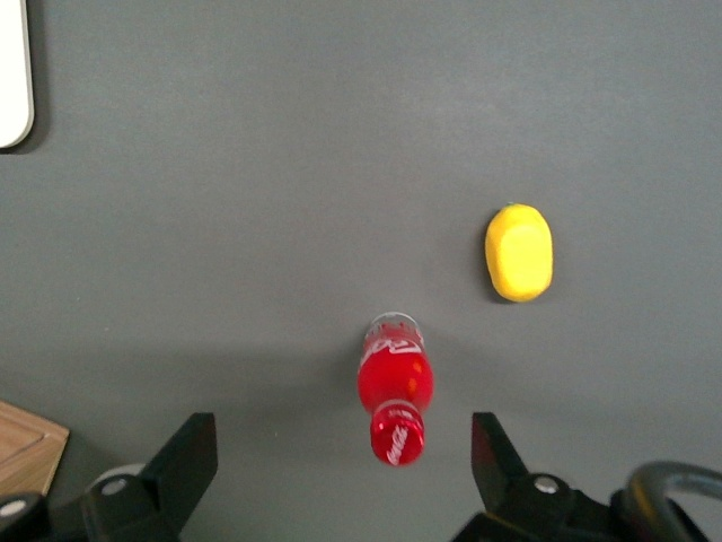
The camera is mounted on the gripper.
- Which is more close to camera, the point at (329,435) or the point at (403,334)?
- the point at (403,334)
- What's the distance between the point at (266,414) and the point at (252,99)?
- 290 mm
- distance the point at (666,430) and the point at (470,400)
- 187 mm
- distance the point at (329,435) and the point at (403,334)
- 155 mm
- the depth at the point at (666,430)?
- 407 mm
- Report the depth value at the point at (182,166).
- 388 mm
